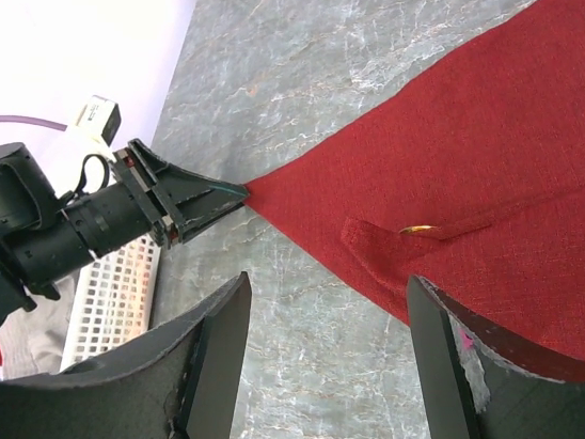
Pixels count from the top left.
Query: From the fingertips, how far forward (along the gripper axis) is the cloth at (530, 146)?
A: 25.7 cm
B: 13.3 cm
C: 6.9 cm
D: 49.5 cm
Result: B
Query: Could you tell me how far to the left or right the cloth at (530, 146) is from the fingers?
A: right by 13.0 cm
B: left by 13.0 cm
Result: A
